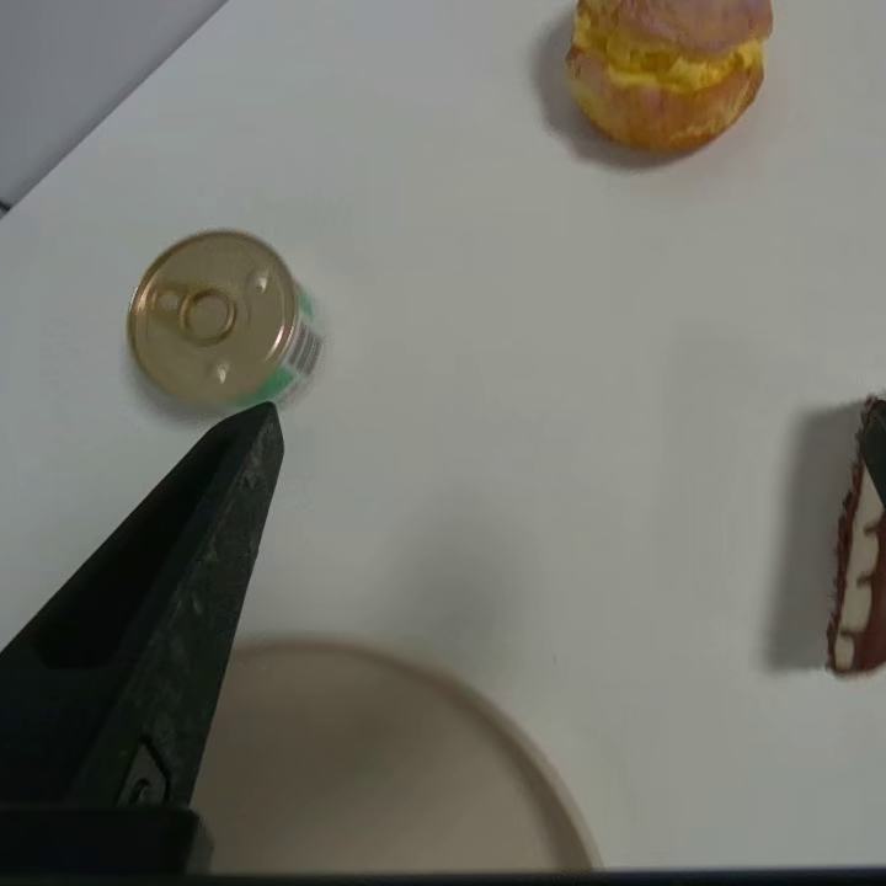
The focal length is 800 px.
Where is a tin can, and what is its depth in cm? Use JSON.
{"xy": [224, 324], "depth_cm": 30.1}
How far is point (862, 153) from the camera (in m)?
0.310
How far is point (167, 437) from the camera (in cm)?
33.5
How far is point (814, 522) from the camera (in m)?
0.288
